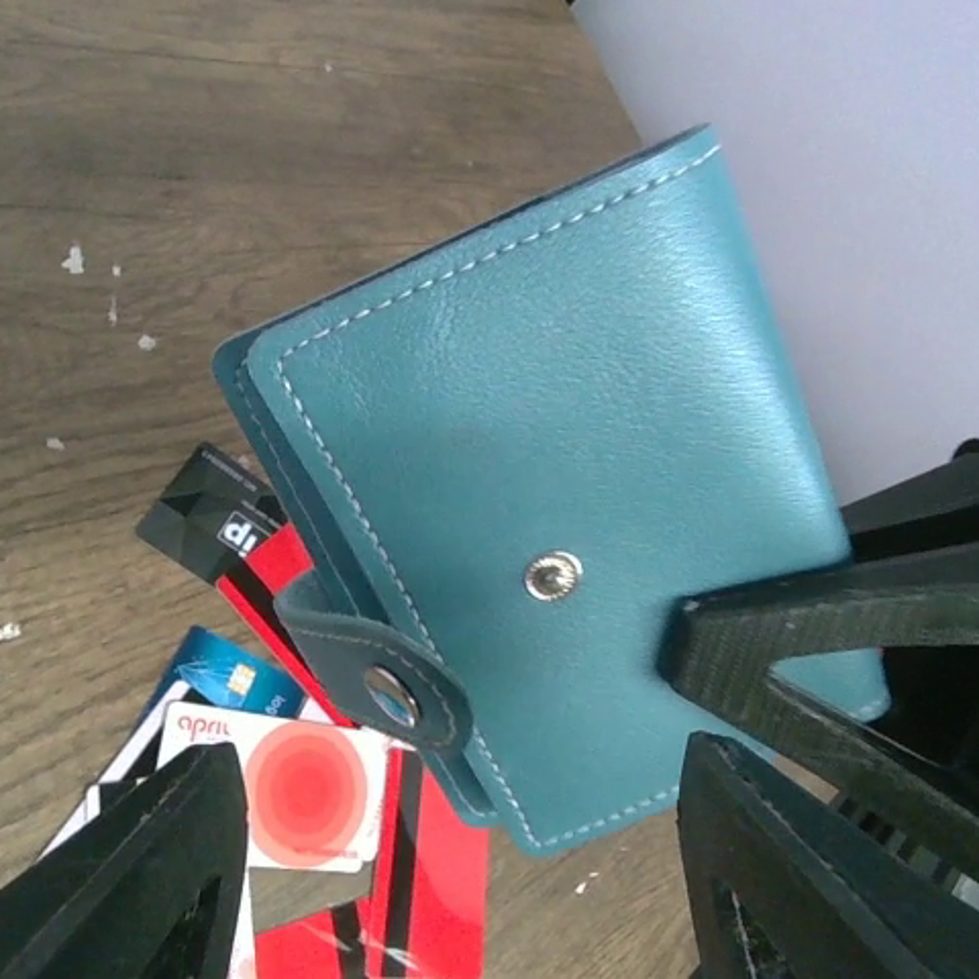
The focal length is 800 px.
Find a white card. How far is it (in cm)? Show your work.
Position in the image: (313, 776)
Endpoints: (258, 868), (280, 719)
Apparent span = sqrt((280 - 258)**2 + (868 - 719)**2) = 151 px
Real span ~ 5.4 cm
Depth = focal length * real span / apparent span = 800 * 5.4 / 151 = 28.6 cm
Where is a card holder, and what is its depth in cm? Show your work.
Position in the image: (535, 437)
Endpoints: (294, 637), (806, 414)
Apparent span = sqrt((806 - 294)**2 + (637 - 414)**2) = 558 px
Real span ~ 8.3 cm
Depth = focal length * real span / apparent span = 800 * 8.3 / 558 = 11.9 cm
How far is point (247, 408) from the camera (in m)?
0.119
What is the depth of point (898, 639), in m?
0.122
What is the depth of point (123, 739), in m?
0.283
